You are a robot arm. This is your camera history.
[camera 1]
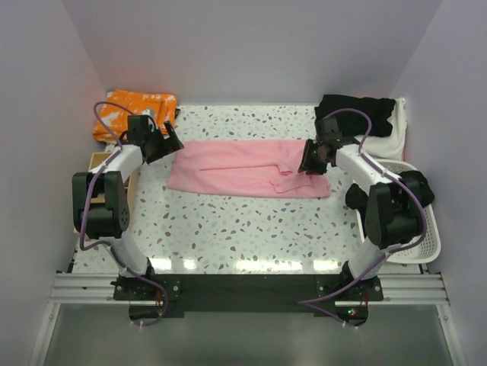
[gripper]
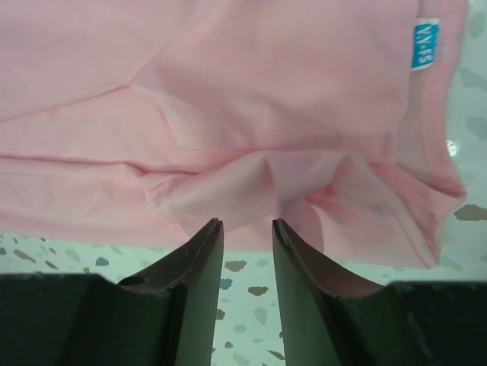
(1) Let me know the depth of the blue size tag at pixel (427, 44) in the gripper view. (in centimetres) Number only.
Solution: 15.7
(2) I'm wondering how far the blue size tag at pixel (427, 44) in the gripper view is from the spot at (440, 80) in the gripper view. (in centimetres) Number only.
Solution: 2.1
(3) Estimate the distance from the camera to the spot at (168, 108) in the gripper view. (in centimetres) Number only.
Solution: 18.6
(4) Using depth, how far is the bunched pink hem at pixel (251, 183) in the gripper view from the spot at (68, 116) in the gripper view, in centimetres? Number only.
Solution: 16.6
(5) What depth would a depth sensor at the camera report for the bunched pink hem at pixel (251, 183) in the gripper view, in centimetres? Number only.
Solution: 19.5
